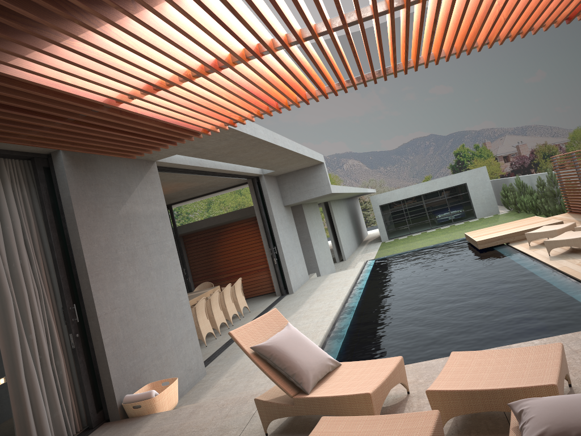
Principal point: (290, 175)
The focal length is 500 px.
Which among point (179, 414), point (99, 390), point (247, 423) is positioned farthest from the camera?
point (99, 390)

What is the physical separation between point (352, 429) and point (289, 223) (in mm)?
11953

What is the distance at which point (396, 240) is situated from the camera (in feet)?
92.0

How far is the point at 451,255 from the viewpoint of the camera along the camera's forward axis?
12.7 meters

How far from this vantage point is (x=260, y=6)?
2.95 metres

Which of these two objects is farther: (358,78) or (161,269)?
(161,269)

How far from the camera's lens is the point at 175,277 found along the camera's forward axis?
7.26 m

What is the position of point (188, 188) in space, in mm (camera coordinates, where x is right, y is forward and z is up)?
(-2491, 12198, -299)

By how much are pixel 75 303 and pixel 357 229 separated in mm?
28138

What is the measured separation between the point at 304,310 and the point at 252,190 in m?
4.24

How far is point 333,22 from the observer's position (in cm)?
360

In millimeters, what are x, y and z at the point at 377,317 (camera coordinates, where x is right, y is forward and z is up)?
(1416, 8206, -2309)

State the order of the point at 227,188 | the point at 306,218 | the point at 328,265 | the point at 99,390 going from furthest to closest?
the point at 328,265 → the point at 306,218 → the point at 227,188 → the point at 99,390

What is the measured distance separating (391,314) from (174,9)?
21.6 ft

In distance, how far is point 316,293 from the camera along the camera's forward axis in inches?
482

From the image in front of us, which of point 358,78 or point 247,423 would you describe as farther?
point 358,78

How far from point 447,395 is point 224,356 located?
18.6 feet

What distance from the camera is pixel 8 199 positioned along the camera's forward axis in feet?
16.8

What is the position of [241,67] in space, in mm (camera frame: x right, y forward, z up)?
(-391, 3992, 860)

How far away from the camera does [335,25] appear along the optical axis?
3.60 metres

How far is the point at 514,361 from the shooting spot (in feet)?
11.0

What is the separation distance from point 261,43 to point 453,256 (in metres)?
10.4
